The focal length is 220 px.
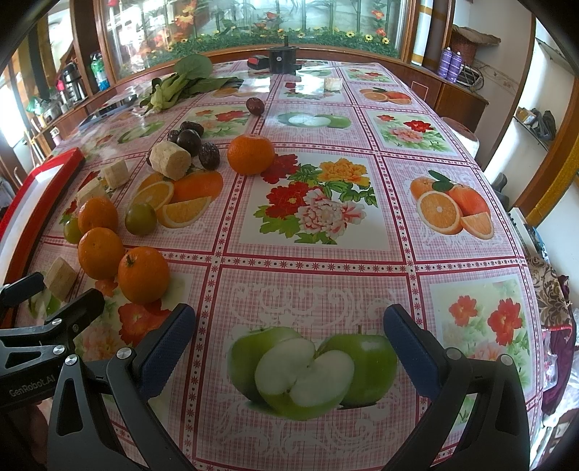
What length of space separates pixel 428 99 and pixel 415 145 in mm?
1198

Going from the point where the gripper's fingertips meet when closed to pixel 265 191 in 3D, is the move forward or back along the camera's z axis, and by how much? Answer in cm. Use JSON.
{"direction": "forward", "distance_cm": 3.3}

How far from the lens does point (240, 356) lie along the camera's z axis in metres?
0.10

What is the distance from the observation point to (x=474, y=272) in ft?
0.38

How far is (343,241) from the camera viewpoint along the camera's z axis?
13.7cm

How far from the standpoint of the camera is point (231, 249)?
5.28 inches

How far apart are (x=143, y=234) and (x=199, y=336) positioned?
84 mm

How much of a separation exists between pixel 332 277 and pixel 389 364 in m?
0.06

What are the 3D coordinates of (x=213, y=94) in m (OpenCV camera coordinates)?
(-0.122, -0.242, 0.293)

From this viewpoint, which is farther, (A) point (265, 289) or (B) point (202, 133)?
(B) point (202, 133)

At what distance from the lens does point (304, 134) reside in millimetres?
207

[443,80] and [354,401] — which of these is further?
[443,80]

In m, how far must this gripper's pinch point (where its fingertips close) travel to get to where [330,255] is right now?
0.04

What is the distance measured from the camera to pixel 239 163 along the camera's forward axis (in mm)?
156

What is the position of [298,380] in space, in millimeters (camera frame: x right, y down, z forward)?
(5, 67, 92)

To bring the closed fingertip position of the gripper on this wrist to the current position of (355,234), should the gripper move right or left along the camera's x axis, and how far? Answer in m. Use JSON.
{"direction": "right", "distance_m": 0.042}

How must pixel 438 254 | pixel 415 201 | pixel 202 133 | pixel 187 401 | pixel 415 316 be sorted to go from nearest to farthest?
pixel 187 401
pixel 415 316
pixel 438 254
pixel 415 201
pixel 202 133

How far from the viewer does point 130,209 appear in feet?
0.42

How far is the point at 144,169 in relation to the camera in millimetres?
185

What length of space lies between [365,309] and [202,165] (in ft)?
0.54

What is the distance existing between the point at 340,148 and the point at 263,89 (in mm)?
211

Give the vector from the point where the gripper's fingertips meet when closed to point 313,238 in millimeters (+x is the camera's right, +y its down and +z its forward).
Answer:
(15, -38, 9)

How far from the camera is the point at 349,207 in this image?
152mm

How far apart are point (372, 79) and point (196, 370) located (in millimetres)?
500

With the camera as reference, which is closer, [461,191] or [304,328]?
[304,328]

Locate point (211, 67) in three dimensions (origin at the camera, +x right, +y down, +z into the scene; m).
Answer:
(-0.153, -0.351, 0.327)

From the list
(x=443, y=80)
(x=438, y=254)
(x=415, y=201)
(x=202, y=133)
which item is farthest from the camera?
(x=443, y=80)
